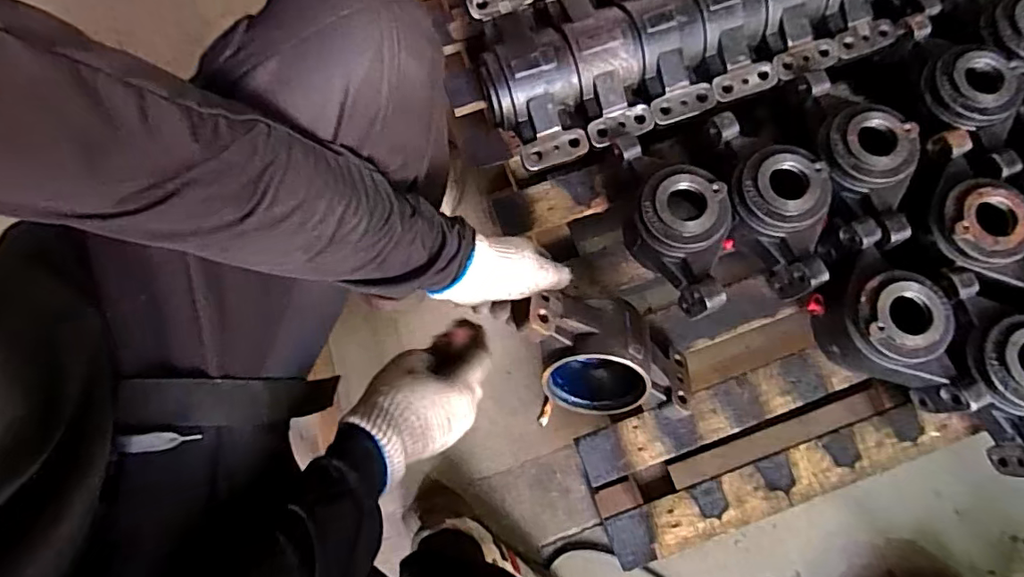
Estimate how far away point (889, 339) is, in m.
0.556
